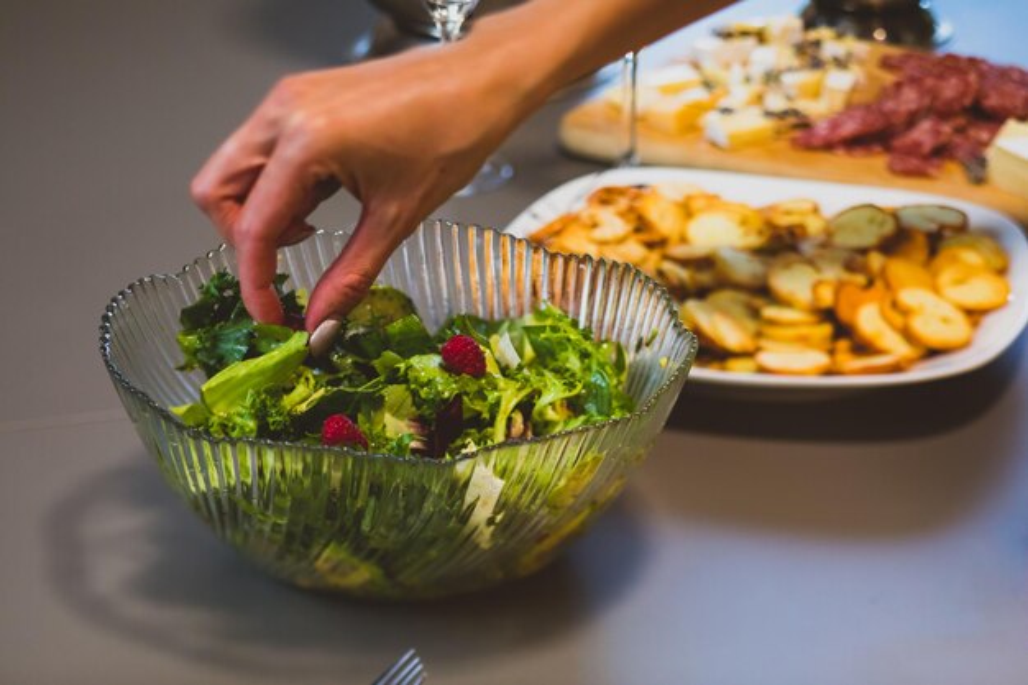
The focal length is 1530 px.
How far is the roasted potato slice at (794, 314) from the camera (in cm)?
107.4
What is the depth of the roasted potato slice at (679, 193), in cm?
125.2
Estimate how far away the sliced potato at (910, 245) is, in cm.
117.4
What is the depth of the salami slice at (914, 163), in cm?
141.1
